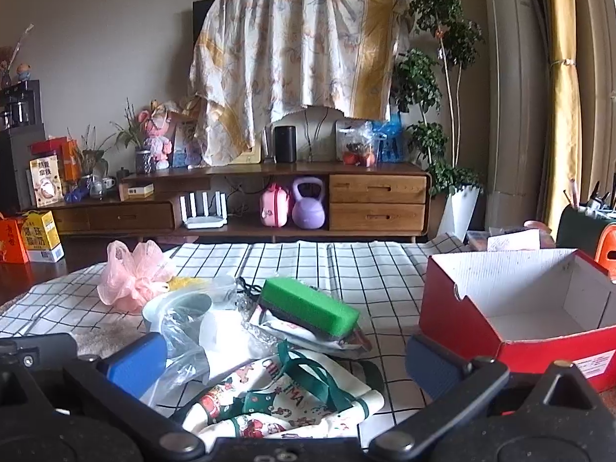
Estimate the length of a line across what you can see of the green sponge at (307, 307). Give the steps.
True span ~ 4.6 cm
Edge pixels: (299, 325), (316, 290)
Span in pixels = sqrt((316 - 299)**2 + (325 - 290)**2) = 39 px
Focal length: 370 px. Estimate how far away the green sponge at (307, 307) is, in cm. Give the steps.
Distance from the camera = focal length * true span / span in pixels = 370 * 4.6 / 39 = 43.6 cm
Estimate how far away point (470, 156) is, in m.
1.843
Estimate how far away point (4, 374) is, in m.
0.066
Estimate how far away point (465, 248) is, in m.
0.712
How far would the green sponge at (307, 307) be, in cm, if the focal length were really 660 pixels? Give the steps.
Distance from the camera = focal length * true span / span in pixels = 660 * 4.6 / 39 = 77.8 cm
